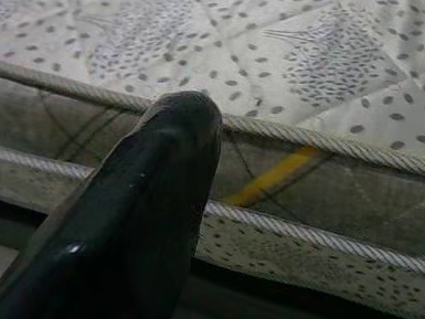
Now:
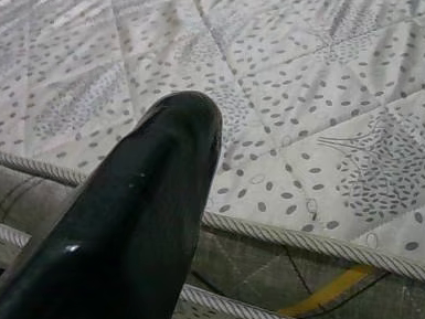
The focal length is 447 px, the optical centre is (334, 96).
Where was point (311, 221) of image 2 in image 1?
[256, 106]
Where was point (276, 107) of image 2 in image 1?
[224, 1]
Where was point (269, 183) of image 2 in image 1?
[214, 72]
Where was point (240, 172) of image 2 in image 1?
[182, 62]
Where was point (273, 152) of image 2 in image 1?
[218, 44]
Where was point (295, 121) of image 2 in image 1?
[243, 15]
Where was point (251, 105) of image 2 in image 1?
out of view
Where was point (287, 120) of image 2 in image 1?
[235, 14]
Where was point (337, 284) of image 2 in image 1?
[280, 167]
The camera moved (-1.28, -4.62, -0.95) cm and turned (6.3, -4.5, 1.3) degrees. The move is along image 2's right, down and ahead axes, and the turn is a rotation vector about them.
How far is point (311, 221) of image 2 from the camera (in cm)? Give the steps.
In image 1: (256, 106)
Lens distortion: small
With the camera's turn undone = (256, 106) rotated by (-6.3, 4.5, -1.3) degrees = (292, 157)
Shift in y = 157 - 221 = -64 px
Pixels from centre = 157 - 96 = 61 px
Depth = (focal length * move down - pixels from centre * move ahead) / shift = (447 * (-4.62) - 61 * (-0.95)) / (-64) = (-2065.14 - (-57.95)) / (-64) = -2007.19 / (-64) = 31.4 cm
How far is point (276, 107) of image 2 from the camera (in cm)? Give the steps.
In image 1: (224, 1)
Lens distortion: small
With the camera's turn undone = (224, 1) rotated by (-6.3, 4.5, -1.3) degrees = (261, 55)
Shift in y = 55 - 107 = -52 px
Pixels from centre = 55 - 96 = -41 px
Depth = (focal length * move down - pixels from centre * move ahead) / shift = (447 * (-4.62) - (-41) * (-0.95)) / (-52) = (-2065.14 - 38.95) / (-52) = -2104.09 / (-52) = 40.5 cm
